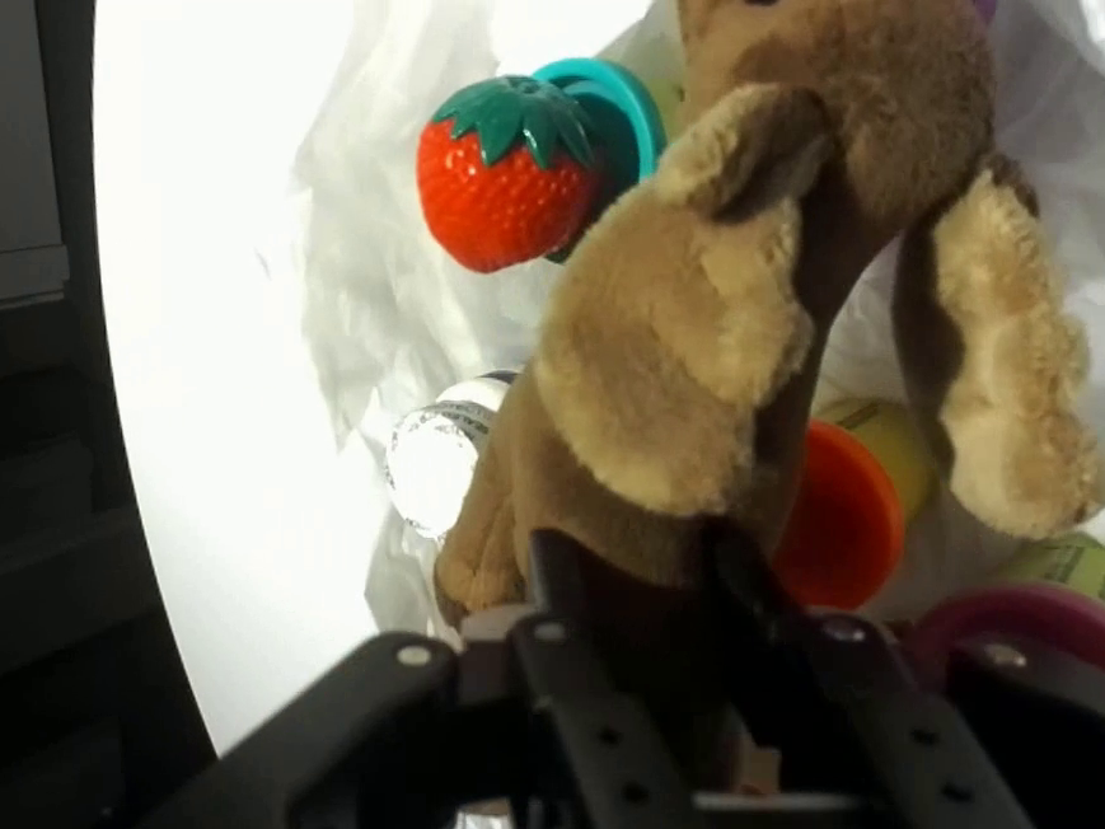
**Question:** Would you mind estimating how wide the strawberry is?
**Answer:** 0.04 m

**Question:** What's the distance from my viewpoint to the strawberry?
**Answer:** 0.21 m

